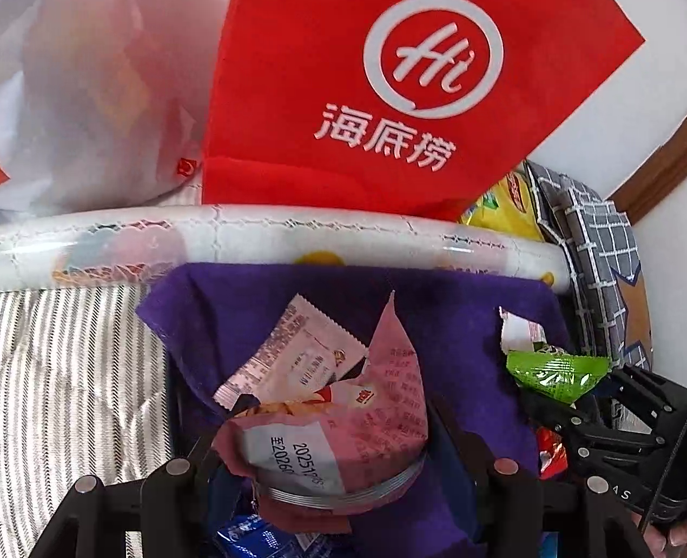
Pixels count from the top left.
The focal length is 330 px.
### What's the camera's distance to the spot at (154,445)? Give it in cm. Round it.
It's 14 cm away.

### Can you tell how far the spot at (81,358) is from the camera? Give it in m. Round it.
Roughly 0.14 m.

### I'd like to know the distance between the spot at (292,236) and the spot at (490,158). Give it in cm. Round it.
That's roughly 16 cm.

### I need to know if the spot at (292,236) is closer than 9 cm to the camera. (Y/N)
N

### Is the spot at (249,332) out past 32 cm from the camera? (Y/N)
N

